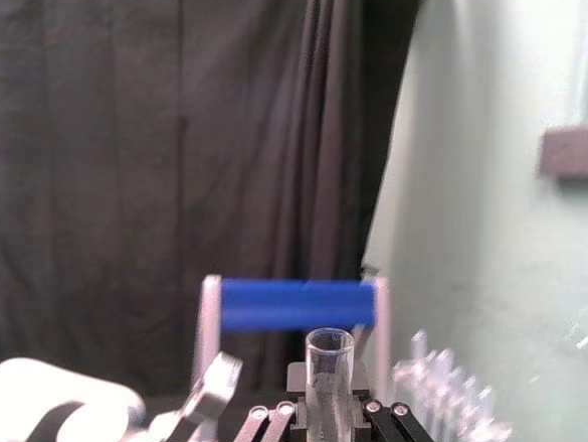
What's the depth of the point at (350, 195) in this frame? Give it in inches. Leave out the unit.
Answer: 37.4
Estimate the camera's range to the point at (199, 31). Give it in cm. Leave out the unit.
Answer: 115.1
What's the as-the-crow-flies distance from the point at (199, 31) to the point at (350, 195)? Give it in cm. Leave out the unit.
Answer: 66.0
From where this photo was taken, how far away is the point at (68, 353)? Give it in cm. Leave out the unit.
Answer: 116.5
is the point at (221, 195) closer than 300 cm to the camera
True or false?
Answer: true
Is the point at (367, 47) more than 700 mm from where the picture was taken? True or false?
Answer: true
